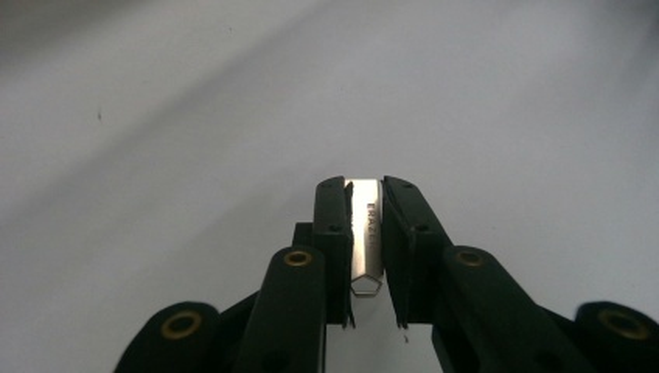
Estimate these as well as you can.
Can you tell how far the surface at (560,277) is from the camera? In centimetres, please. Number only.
13.9
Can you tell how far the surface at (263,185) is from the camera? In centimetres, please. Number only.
14.2
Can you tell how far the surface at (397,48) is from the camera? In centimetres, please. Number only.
18.3
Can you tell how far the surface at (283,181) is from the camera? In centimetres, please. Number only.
14.3
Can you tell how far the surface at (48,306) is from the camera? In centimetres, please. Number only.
11.4
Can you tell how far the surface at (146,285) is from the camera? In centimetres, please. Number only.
12.1
